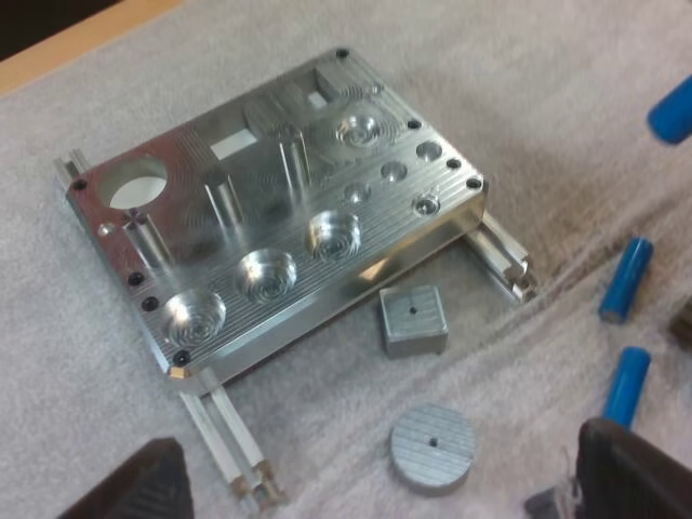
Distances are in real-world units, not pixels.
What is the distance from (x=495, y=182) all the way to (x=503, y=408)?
0.187 meters

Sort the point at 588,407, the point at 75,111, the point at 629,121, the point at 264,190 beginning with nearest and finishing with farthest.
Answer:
the point at 588,407, the point at 264,190, the point at 629,121, the point at 75,111

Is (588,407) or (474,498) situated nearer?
(474,498)

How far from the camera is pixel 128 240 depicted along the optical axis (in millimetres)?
439

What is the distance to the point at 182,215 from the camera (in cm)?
44.8

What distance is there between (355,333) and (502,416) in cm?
11.3

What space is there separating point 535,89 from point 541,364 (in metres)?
0.258

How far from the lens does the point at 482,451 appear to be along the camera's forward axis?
1.354 ft

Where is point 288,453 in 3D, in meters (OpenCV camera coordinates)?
(-0.045, 0.115, 0.417)

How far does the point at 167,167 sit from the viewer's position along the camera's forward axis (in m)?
0.472

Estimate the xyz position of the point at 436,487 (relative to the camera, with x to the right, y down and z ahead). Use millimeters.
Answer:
(44, 123, 378)

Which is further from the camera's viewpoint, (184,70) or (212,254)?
(184,70)

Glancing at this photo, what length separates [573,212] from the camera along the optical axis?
0.504 m

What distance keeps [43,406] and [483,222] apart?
327 mm

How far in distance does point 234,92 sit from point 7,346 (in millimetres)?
281

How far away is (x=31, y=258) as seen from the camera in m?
0.505

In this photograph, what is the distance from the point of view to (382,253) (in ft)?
1.402

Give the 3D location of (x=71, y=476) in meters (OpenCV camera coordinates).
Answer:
(-0.180, 0.128, 0.416)

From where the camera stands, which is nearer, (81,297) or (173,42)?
(81,297)

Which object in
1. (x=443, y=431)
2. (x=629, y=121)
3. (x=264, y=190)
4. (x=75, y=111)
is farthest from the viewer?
(x=75, y=111)

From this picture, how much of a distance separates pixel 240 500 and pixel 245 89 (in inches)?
14.08

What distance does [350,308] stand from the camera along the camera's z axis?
46.9cm

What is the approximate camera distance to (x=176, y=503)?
9.5cm
